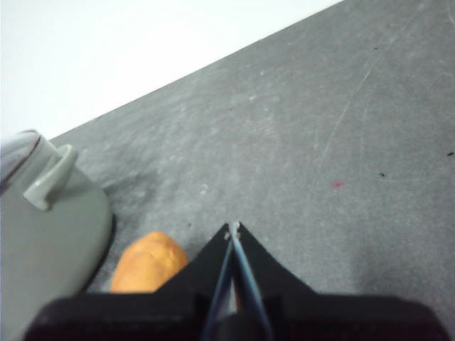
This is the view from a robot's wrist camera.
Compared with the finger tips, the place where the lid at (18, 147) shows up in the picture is higher.
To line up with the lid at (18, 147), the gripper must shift left.
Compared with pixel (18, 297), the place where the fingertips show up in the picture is higher.
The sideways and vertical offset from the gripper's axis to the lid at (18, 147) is 25.9 cm to the left and 4.3 cm down.
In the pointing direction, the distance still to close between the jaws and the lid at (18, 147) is 25.7 cm.
